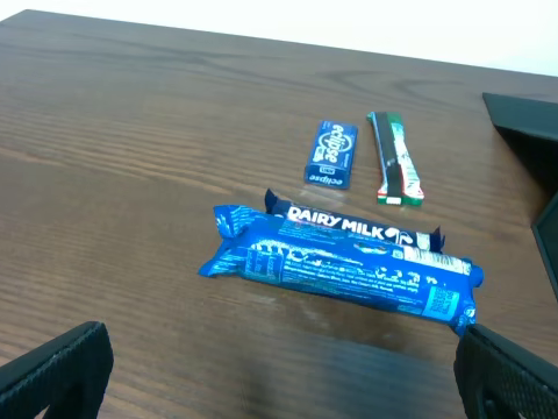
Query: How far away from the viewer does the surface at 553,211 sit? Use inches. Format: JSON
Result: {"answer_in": 11.5}
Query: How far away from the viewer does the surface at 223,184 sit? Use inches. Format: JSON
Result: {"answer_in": 13.6}
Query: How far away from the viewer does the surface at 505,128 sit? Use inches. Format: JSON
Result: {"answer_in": 16.6}
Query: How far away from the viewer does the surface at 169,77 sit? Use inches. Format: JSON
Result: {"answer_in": 19.2}
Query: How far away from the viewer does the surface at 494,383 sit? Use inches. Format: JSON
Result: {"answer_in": 3.1}
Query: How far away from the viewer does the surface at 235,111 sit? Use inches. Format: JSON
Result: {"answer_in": 17.1}
